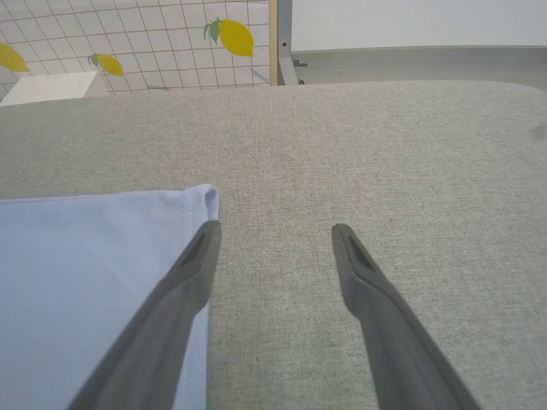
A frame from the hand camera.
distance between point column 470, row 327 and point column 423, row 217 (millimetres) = 66
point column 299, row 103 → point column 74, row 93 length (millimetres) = 623
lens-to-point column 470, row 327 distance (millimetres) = 142
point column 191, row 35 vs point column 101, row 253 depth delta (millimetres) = 454
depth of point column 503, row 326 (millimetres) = 143
